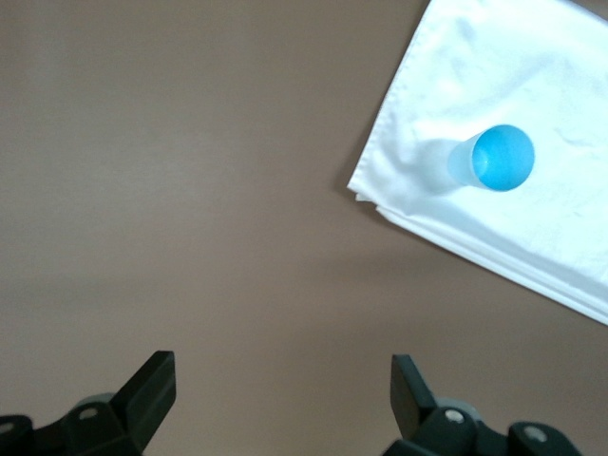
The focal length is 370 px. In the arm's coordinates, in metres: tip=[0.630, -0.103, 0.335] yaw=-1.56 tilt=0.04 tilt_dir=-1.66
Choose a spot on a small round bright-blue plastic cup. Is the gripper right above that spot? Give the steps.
Small round bright-blue plastic cup: pixel (495, 161)
Where the gripper would land: (289, 255)
Error right in the picture ≈ 0.270 m
Error up in the picture ≈ 0.119 m
Picture right, in the arm's axes = (cos(yaw), sin(yaw)) = (cos(-1.56), sin(-1.56)) = (0.011, -1.000)
Picture up, in the arm's axes = (-sin(yaw), cos(yaw)) = (1.000, 0.011)
Move = error right × picture right + error up × picture up = 0.270 × (0.011, -1.000) + 0.119 × (1.000, 0.011) = (0.122, -0.269) m
New position = tip + move = (0.630, -0.103) + (0.122, -0.269) = (0.752, -0.372) m
Distance to move = √(0.122² + (-0.269)²) = 0.295 m
Lined up (within 0.02 m)? 0.295 ≥ 0.02, so no
